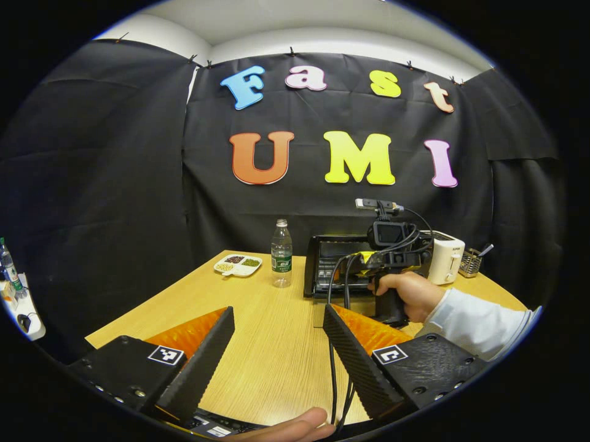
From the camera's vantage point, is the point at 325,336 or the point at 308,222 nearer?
the point at 325,336

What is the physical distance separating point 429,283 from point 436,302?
1.63 inches

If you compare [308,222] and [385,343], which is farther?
[308,222]

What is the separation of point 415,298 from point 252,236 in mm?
765

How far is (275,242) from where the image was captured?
0.525 metres

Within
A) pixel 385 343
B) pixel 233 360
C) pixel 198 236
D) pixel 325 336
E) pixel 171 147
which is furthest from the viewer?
pixel 198 236

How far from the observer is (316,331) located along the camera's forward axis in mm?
345

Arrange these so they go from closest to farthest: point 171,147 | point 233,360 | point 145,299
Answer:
point 233,360 < point 145,299 < point 171,147

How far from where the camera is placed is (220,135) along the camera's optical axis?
2.694 feet

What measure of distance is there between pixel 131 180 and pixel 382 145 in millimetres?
1101

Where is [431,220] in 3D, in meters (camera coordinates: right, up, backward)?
(0.677, 0.008, -0.800)

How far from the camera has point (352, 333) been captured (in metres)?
0.095

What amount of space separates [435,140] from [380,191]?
47.7 cm

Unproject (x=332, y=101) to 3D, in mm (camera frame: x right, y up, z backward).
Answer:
(199, 669, -792)

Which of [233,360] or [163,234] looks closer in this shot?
[233,360]

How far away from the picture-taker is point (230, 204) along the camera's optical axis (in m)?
0.870

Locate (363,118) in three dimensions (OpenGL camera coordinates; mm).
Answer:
(345, 569, -803)

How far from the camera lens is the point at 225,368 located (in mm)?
220

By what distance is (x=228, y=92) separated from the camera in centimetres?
78.0

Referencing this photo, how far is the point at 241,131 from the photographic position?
83.1cm

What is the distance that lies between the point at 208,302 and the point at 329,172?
739mm

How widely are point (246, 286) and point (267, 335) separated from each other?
0.721 feet

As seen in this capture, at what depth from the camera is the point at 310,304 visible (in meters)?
0.448
